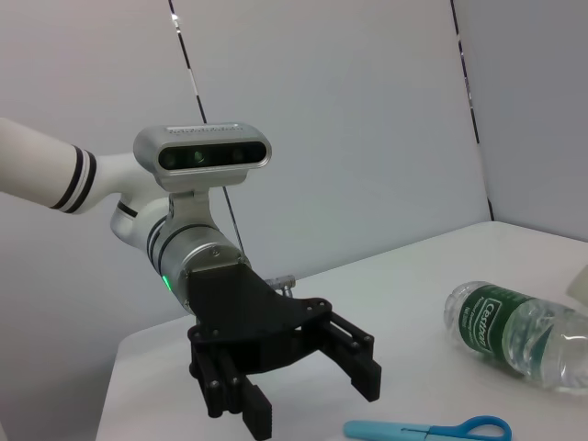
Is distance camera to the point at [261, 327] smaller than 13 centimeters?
no
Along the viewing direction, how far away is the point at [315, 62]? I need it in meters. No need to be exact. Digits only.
0.81
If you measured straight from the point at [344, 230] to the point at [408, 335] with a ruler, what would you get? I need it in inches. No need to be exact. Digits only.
12
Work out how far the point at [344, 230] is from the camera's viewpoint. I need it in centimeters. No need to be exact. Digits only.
87
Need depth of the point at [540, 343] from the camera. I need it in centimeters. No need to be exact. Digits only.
40
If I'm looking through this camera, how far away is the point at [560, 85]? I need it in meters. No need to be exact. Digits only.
0.67
